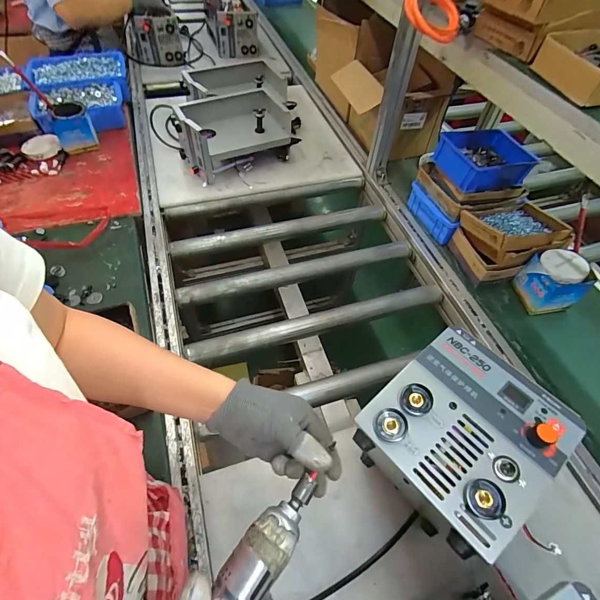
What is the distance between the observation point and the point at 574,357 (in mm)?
724

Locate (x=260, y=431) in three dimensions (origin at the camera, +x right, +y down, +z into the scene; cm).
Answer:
(-4.0, 13.1, 35.4)

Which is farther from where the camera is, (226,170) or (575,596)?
(226,170)

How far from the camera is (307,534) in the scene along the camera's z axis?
21.10 inches

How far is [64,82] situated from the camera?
1107 millimetres

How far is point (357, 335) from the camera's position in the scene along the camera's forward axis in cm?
142.4

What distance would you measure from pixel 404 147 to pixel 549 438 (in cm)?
95.3

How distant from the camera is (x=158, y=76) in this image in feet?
4.429

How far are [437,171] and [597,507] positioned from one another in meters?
0.715

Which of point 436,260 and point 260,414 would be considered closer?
point 260,414

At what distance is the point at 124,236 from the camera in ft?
2.798

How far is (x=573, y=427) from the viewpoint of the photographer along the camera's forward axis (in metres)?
0.347

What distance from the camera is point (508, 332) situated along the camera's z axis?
76.4 cm

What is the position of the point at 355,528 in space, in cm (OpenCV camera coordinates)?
(8.3, 34.5, 54.1)

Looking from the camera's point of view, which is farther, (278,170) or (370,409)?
(278,170)

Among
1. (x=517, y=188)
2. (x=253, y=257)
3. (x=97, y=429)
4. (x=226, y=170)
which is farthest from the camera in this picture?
(x=253, y=257)

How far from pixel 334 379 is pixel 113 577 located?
493 millimetres

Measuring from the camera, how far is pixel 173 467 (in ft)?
1.878

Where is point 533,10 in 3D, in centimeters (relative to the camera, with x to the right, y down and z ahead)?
(35.6, -44.3, 53.7)

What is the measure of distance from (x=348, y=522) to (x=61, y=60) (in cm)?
154.6

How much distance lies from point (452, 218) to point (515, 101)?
271mm

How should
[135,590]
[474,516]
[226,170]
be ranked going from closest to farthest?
[135,590] → [474,516] → [226,170]

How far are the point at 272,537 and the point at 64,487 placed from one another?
172 millimetres
